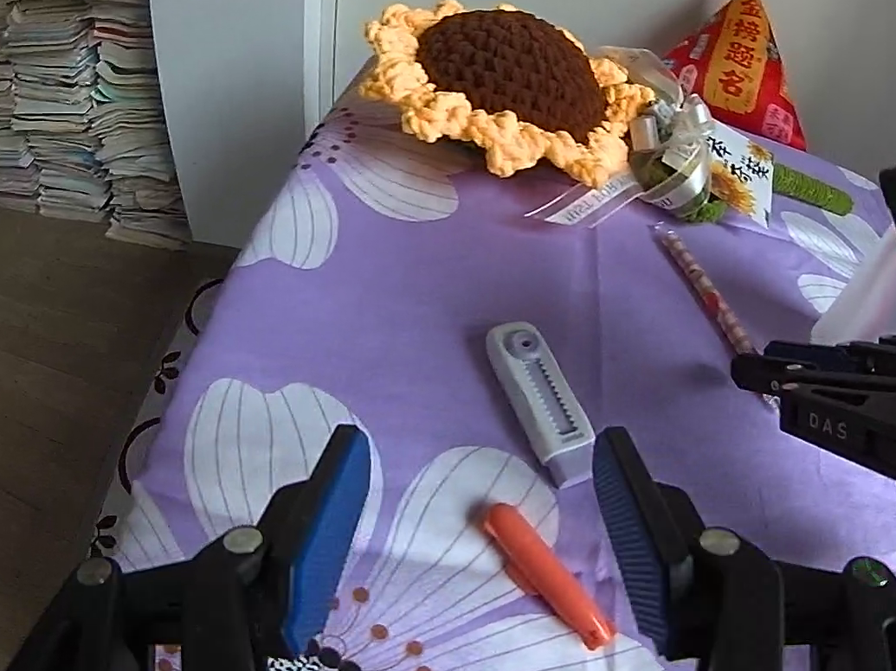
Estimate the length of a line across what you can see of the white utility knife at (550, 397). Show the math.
Real span ≈ 2.6 cm
Edges: (515, 415), (570, 388)
Span in pixels = √((570 − 515)² + (415 − 388)²) = 61 px
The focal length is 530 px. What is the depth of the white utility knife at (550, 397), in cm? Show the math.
Depth = focal length × real span / span in pixels = 530 × 2.6 / 61 = 22.6 cm
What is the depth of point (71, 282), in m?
0.813
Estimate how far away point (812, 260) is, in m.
0.349
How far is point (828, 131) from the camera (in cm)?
65.8
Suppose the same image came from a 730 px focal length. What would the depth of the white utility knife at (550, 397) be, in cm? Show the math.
Depth = focal length × real span / span in pixels = 730 × 2.6 / 61 = 31.1 cm
